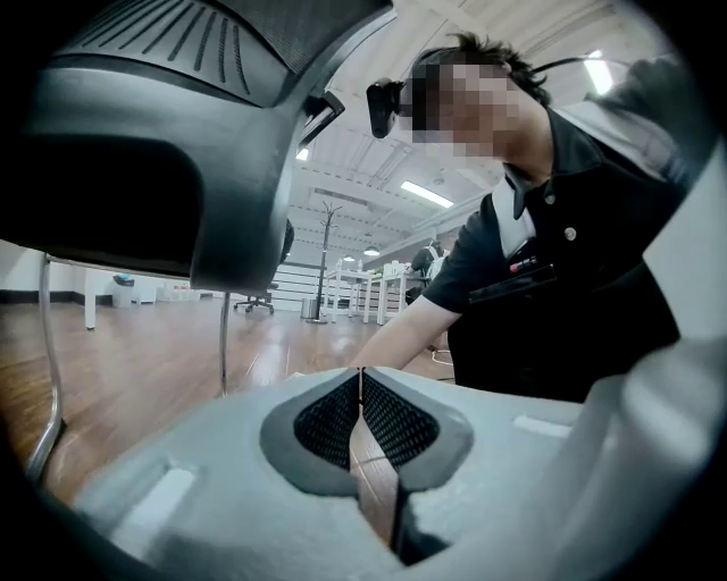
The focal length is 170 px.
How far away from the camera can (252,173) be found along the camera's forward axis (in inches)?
2.59

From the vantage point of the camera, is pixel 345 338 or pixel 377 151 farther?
pixel 377 151

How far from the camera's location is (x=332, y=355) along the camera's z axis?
1027 millimetres

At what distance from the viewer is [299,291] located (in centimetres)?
337.9

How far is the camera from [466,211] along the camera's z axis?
3523mm

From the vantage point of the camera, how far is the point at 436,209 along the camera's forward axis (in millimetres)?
4073

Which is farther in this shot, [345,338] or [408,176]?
[408,176]

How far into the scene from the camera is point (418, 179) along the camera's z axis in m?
3.189

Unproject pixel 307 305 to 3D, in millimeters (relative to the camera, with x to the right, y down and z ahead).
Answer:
(-825, 299, 2491)

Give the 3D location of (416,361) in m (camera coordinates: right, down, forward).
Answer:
(0.353, 0.493, 1.031)

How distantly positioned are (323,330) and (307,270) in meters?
1.990

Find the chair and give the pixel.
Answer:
(148, 149)

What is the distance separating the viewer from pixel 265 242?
84 millimetres

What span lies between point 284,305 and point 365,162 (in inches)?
130.71

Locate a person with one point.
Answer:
(567, 249)

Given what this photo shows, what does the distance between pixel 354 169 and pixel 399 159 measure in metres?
0.945

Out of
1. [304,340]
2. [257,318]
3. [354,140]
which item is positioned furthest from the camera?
[354,140]

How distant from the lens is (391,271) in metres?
2.779

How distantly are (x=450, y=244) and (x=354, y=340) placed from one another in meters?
3.924
